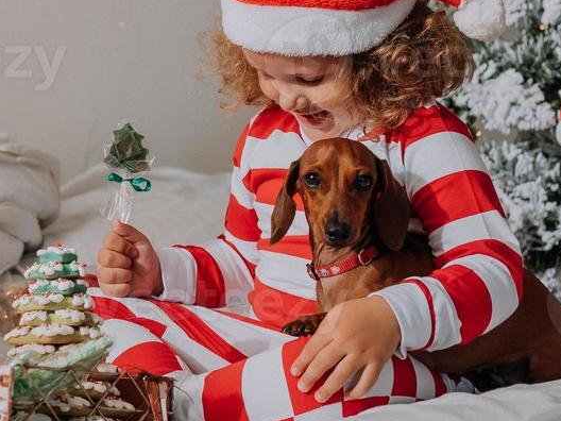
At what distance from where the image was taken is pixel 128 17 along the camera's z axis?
2.44m

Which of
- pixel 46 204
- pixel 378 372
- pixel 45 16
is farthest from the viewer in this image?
pixel 45 16

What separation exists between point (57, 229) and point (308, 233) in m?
0.65

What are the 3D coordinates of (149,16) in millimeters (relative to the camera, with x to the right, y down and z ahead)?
(-252, -375, 2457)

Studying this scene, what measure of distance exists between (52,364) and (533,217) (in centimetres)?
115

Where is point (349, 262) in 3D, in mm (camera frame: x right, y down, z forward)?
(66, 50, 1292)

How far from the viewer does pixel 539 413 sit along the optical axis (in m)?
1.21

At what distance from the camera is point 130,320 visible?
4.59ft

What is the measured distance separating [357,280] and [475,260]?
0.11m

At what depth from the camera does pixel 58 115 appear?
2450 millimetres

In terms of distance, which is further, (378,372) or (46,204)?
(46,204)

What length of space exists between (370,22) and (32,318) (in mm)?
443

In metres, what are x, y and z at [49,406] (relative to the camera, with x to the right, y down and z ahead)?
(-0.20, 0.17, 1.11)

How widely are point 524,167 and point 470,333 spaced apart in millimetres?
870

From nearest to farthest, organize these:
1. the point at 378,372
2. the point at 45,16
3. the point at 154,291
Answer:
the point at 378,372
the point at 154,291
the point at 45,16

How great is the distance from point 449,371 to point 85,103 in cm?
127

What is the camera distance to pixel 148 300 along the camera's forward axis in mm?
1462

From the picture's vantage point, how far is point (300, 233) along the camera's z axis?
143 cm

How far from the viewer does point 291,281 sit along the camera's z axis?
143 centimetres

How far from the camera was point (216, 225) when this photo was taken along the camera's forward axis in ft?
6.34

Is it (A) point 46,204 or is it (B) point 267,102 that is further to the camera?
(A) point 46,204

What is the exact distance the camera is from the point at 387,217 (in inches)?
50.1

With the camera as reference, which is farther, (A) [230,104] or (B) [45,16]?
(B) [45,16]
